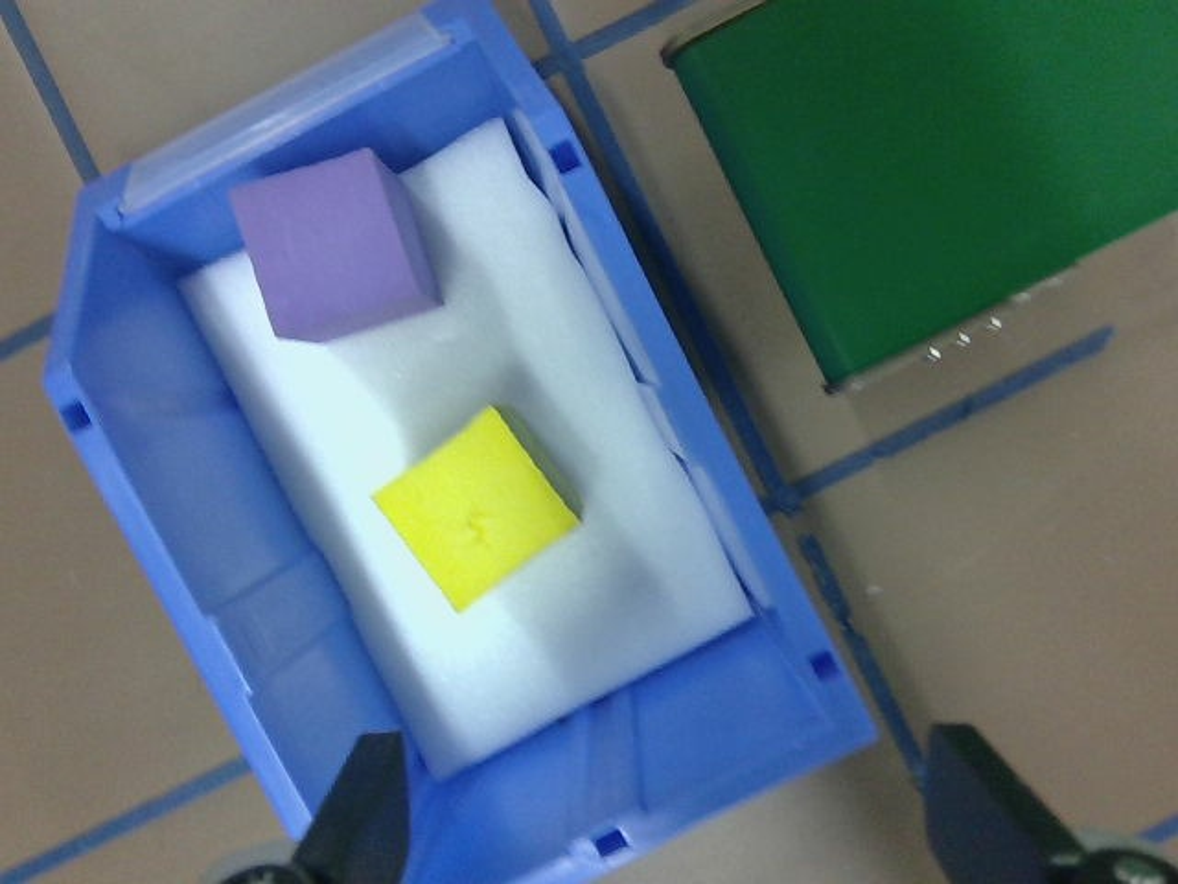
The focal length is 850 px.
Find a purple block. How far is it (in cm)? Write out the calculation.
Pixel: (334, 245)
Opposite edges: (308, 166), (363, 330)
Size in the image = sqrt((363 - 308)^2 + (330 - 166)^2) = 173 px
Physical size ≈ 7.0 cm
Distance from the camera = focal length * physical size / size in the image = 850 * 7.0 / 173 = 34.4 cm
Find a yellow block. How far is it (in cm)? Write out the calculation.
Pixel: (481, 507)
Opposite edges: (415, 555), (536, 464)
Size in the image = sqrt((536 - 415)^2 + (555 - 464)^2) = 151 px
Physical size ≈ 6.3 cm
Distance from the camera = focal length * physical size / size in the image = 850 * 6.3 / 151 = 35.5 cm
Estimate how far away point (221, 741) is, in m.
0.437
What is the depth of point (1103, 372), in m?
0.417
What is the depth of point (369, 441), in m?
0.405
